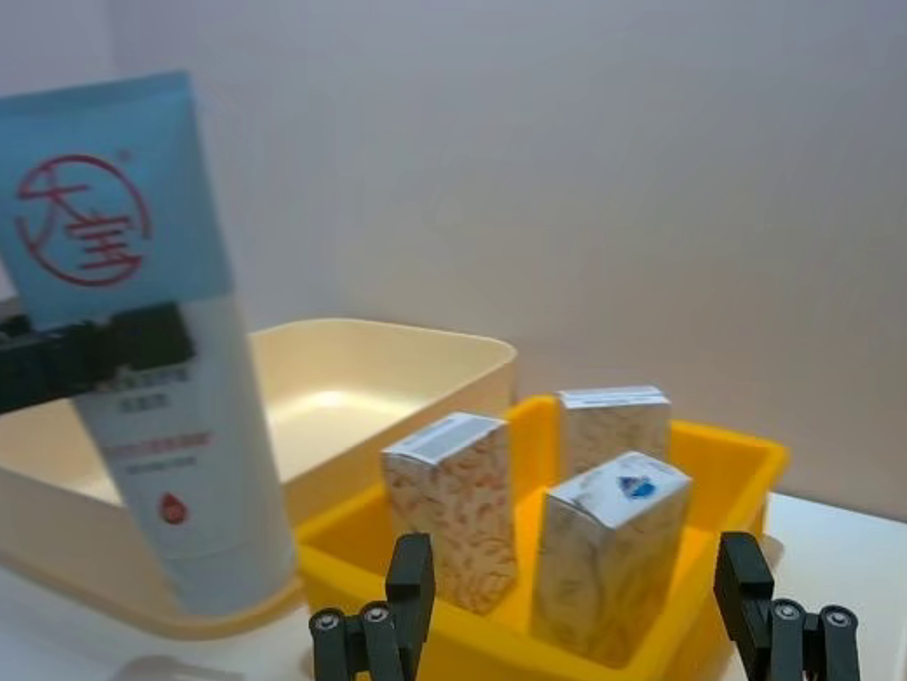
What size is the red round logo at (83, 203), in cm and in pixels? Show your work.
Actual size ~ 3.6 cm
Opposite edges: (83, 156), (83, 285)
Size in the image = 285 - 156 = 129 px
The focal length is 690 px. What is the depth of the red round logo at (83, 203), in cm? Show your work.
Depth = focal length * actual size / size in the image = 690 * 3.6 / 129 = 19.3 cm
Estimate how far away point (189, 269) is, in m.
0.208
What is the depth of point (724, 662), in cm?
34.4
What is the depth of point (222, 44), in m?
0.652
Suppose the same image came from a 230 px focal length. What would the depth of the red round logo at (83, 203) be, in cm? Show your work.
Depth = focal length * actual size / size in the image = 230 * 3.6 / 129 = 6.4 cm
